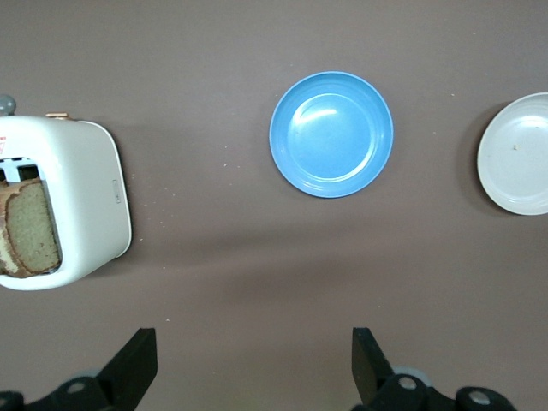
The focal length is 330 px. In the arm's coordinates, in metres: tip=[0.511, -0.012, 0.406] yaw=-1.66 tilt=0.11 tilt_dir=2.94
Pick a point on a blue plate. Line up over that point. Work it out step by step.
Blue plate: pixel (331, 128)
Spot straight below the gripper: (273, 197)
Offset right in the picture ≈ 0.098 m
Offset up in the picture ≈ 0.113 m
Picture right, in the arm's axes = (cos(yaw), sin(yaw)) = (cos(-1.66), sin(-1.66)) = (-0.089, -0.996)
Picture up, in the arm's axes = (-sin(yaw), cos(yaw)) = (0.996, -0.089)
Move = offset right × picture right + offset up × picture up = 0.098 × (-0.089, -0.996) + 0.113 × (0.996, -0.089) = (0.104, -0.108) m
New position = tip + move = (0.511, -0.012) + (0.104, -0.108) = (0.615, -0.120) m
Distance to move = √(0.104² + (-0.108)²) = 0.150 m
Lined up to begin with (within 0.02 m)? 0.150 ≥ 0.02, so no
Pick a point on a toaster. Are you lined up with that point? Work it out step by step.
Toaster: pixel (57, 149)
Spot straight below the gripper: (273, 197)
Offset right in the picture ≈ -0.260 m
Offset up in the picture ≈ 0.090 m
Picture right, in the arm's axes = (cos(yaw), sin(yaw)) = (cos(-1.66), sin(-1.66)) = (-0.089, -0.996)
Picture up, in the arm's axes = (-sin(yaw), cos(yaw)) = (0.996, -0.089)
Move = offset right × picture right + offset up × picture up = -0.260 × (-0.089, -0.996) + 0.090 × (0.996, -0.089) = (0.113, 0.251) m
New position = tip + move = (0.511, -0.012) + (0.113, 0.251) = (0.624, 0.239) m
Distance to move = √(0.113² + 0.251²) = 0.275 m
Lined up (within 0.02 m)? 0.275 ≥ 0.02, so no
